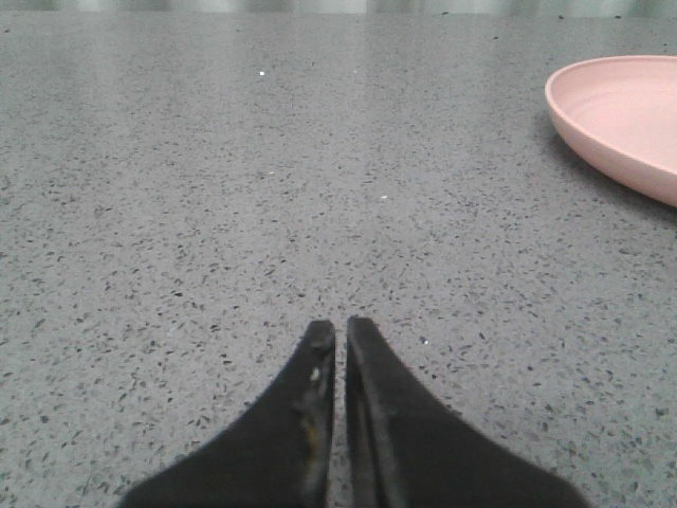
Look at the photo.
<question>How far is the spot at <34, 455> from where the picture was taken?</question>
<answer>14.4cm</answer>
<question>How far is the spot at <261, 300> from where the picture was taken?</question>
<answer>19.6cm</answer>
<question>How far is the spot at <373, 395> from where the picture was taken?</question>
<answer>7.9cm</answer>
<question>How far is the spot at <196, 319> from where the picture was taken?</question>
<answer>18.8cm</answer>
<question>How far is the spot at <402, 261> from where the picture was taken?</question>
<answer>21.7cm</answer>
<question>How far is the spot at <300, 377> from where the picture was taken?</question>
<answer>8.5cm</answer>
